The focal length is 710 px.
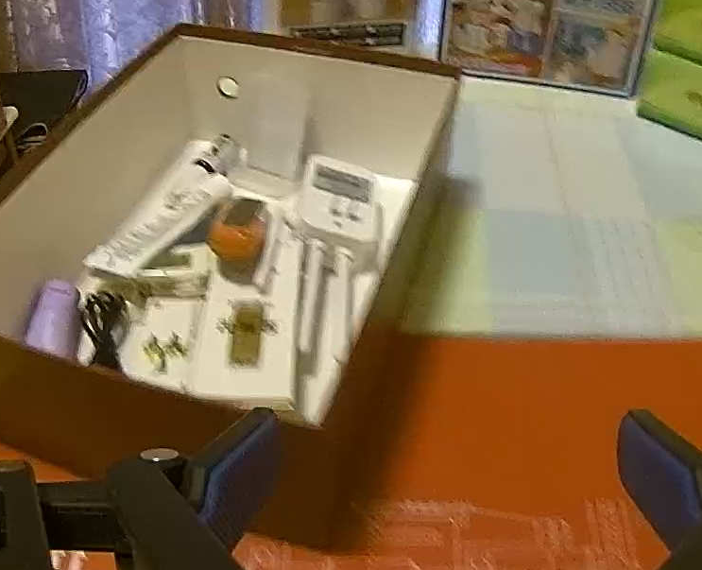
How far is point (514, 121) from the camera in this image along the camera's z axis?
26.59 inches

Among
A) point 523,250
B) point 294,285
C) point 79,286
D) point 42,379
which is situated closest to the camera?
point 42,379

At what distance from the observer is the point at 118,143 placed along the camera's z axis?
1.681ft

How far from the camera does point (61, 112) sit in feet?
5.084

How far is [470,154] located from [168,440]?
41.9cm

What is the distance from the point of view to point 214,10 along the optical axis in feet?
5.084

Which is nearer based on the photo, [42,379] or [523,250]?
[42,379]

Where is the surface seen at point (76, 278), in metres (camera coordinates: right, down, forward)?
(-0.206, -0.003, 0.498)

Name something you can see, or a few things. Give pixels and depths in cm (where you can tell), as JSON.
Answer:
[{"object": "white plug adapter", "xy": [333, 208], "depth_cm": 50.1}, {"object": "white tube", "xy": [157, 215]}, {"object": "lilac cylinder", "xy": [55, 316], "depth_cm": 43.9}, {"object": "pale checked tablecloth", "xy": [659, 215], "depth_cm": 57.1}, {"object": "orange-red sheet", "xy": [564, 395], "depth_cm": 43.3}]

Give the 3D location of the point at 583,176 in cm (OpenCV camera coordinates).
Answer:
(21.0, -9.9, 61.1)

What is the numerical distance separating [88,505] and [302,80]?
19.91 inches

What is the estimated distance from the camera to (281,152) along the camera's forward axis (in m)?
0.601

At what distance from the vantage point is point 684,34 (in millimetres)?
604

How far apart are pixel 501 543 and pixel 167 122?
0.430 metres

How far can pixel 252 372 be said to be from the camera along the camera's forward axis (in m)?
0.397

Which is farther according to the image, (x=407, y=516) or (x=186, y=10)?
(x=186, y=10)

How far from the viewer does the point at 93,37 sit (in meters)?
1.667

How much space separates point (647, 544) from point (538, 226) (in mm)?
285
